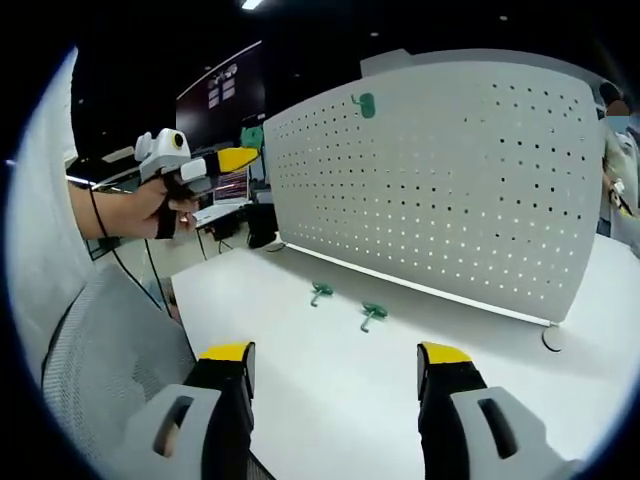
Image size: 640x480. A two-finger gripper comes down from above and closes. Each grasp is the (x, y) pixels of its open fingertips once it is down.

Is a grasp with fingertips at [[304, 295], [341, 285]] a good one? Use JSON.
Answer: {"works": true}

